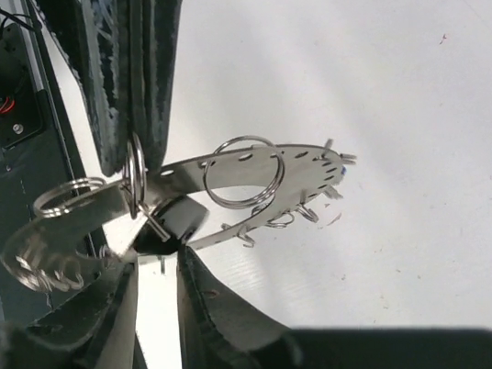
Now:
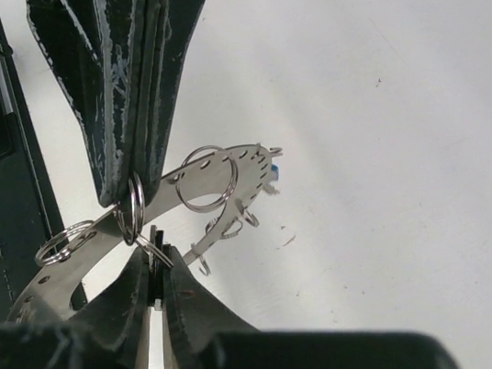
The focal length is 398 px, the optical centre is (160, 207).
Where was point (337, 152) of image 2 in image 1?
[391, 121]
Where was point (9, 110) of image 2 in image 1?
[40, 87]
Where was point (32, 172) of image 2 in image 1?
[63, 150]
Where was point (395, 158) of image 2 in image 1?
[460, 126]
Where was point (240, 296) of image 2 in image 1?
[279, 279]
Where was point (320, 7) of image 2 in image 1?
out of view
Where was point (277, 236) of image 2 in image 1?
[321, 214]
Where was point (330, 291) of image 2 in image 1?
[380, 275]
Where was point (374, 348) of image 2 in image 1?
on the gripper
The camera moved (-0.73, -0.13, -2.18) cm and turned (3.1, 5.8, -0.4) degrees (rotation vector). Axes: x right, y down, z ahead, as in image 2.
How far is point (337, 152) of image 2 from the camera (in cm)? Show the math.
In image 1: (391, 121)
Lens distortion: small
Corrected for the turn = (391, 121) rotated by (-3.1, -5.8, 0.4) degrees = (339, 148)
Parallax in y = 148 - 152 = -4 px, too small to triangulate
Estimated depth ≈ 44.1 cm
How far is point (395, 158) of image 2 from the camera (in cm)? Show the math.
In image 1: (460, 126)
Lens distortion: small
Corrected for the turn = (460, 126) rotated by (-3.1, -5.8, 0.4) degrees = (399, 155)
Parallax in x = 399 - 395 = 4 px, too small to triangulate
Estimated depth ≈ 42.5 cm
